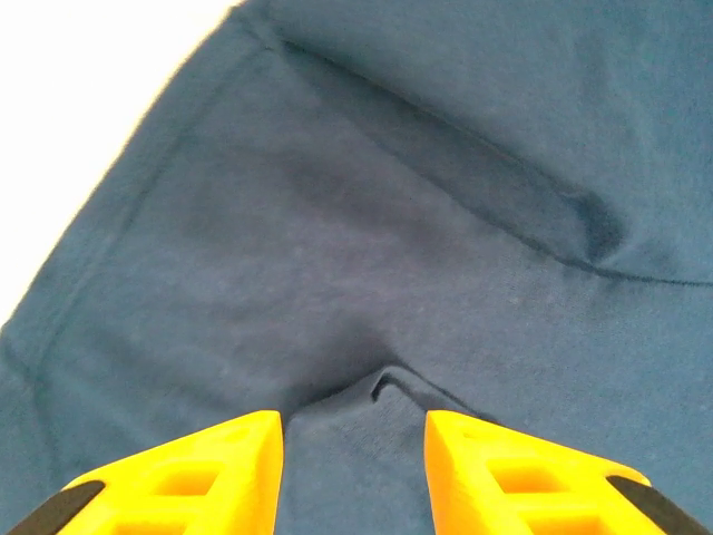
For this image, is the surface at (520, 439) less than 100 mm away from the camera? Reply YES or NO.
YES

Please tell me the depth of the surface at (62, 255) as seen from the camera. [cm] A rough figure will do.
Approximately 13 cm.

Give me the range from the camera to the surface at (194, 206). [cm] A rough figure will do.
Its depth is about 13 cm.

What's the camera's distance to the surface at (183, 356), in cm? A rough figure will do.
Approximately 14 cm.

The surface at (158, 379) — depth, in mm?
I'd estimate 143 mm.

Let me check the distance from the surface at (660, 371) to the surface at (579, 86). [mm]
Just about 100 mm.

